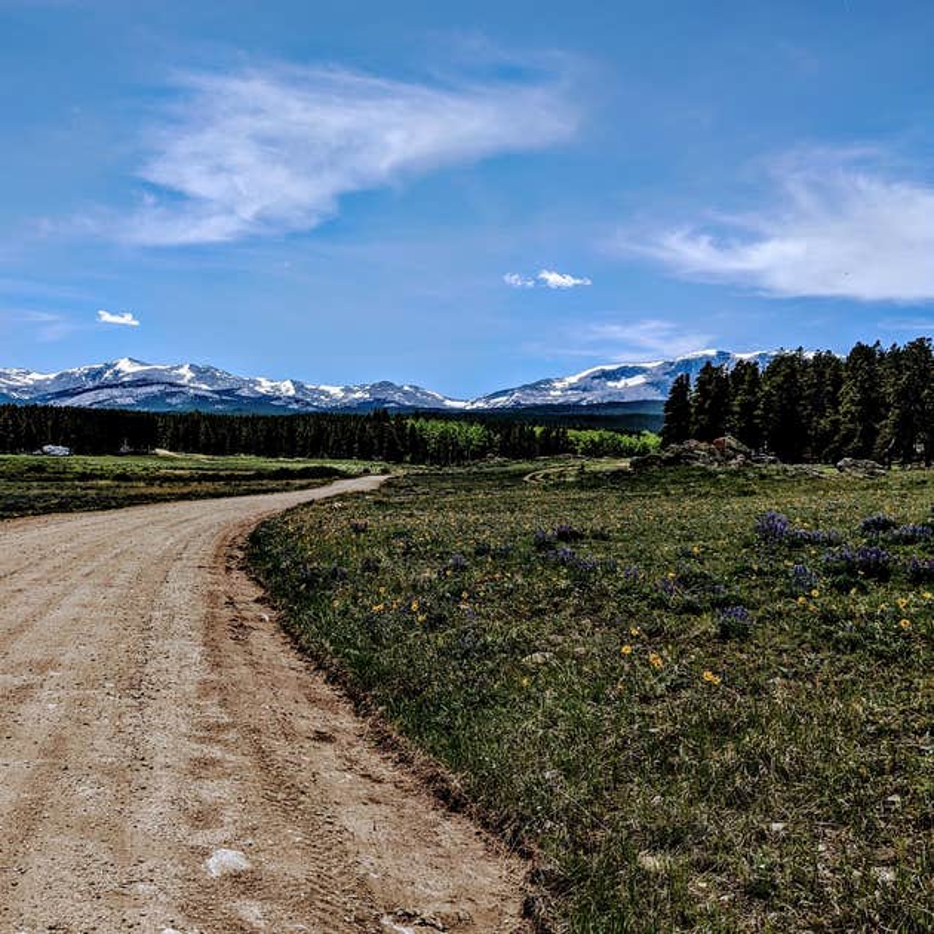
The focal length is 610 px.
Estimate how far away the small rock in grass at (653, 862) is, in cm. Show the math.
Opposite edges: (638, 861), (669, 865)
Actual size ≈ 29.1 cm
Apparent size = √((669 − 638)² + (865 − 861)²) = 31 px
Distance = focal length × actual size ÷ apparent size = 610 × 29.1 ÷ 31 = 572.6 cm
